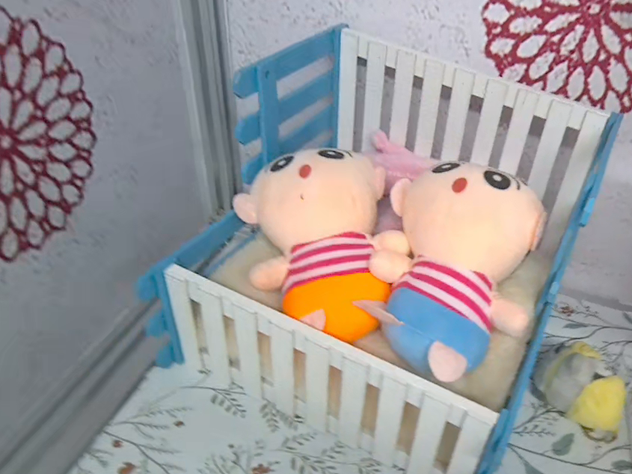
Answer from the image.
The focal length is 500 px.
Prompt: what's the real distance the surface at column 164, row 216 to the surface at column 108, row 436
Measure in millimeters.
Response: 243 mm.

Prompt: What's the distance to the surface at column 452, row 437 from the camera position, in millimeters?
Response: 334 mm.

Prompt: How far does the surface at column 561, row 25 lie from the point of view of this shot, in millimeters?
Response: 461 mm.

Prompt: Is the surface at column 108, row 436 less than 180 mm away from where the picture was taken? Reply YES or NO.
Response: NO.

